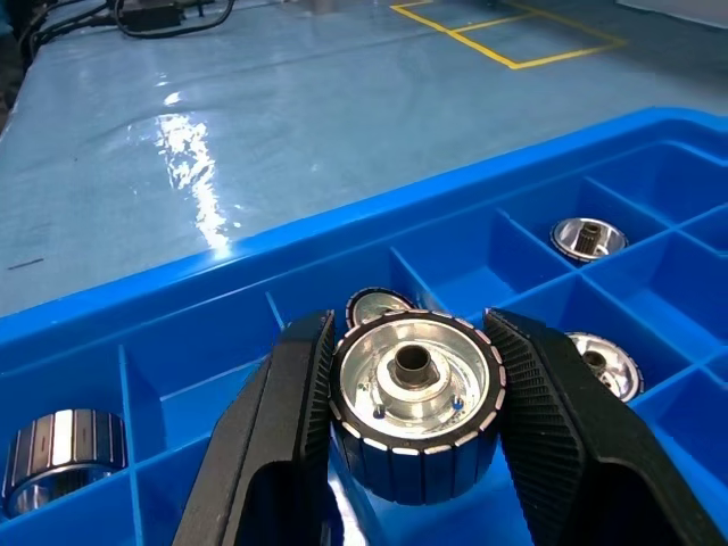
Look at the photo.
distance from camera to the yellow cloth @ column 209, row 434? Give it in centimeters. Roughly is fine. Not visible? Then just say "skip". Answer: skip
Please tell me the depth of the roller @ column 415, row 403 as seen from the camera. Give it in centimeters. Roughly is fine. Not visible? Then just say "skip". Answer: 8
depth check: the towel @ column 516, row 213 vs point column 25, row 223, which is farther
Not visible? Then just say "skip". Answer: skip
